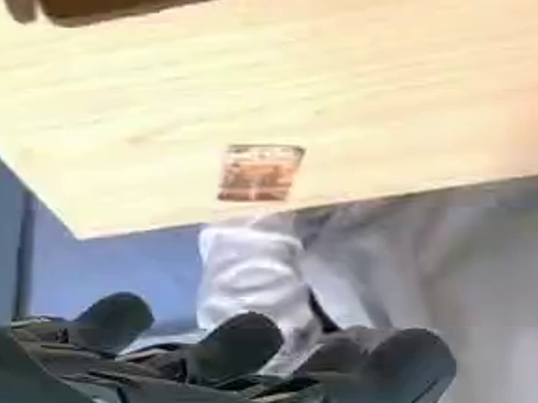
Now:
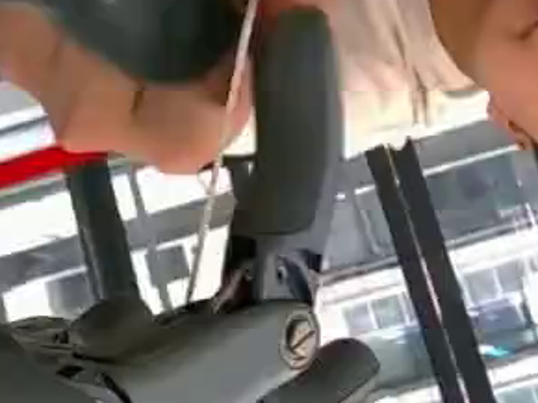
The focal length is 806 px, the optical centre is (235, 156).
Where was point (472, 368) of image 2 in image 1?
out of view
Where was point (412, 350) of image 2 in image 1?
out of view
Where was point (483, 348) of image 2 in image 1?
out of view
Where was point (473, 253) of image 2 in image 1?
out of view
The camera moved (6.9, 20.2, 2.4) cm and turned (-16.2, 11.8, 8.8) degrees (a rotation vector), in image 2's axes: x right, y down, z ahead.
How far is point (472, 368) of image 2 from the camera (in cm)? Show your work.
In image 1: out of view, so can't triangulate
Estimated depth ≈ 357.8 cm
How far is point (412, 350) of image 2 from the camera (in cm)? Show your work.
In image 1: out of view, so can't triangulate
Estimated depth ≈ 361.4 cm
